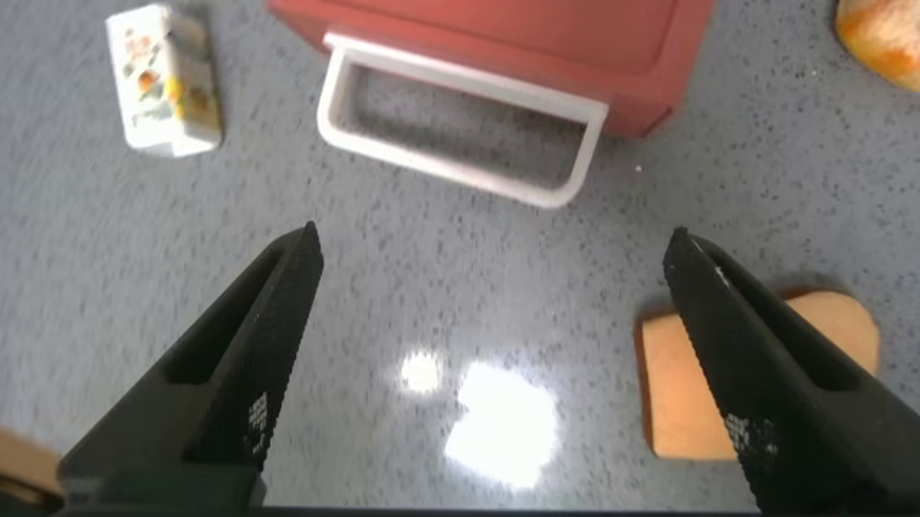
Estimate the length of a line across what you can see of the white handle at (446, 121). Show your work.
Physical span ≈ 14.9 cm
Edge pixels: (323, 89), (590, 159)
Span in pixels = √((590 − 323)² + (159 − 89)²) = 276 px
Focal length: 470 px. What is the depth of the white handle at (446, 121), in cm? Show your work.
Distance from the camera = focal length × physical span ÷ span in pixels = 470 × 14.9 ÷ 276 = 25.4 cm
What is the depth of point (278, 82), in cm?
30.7
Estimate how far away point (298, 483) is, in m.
0.324
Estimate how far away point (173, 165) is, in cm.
32.4
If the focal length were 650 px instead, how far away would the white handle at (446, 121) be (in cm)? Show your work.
Distance from the camera = focal length × physical span ÷ span in pixels = 650 × 14.9 ÷ 276 = 35.1 cm
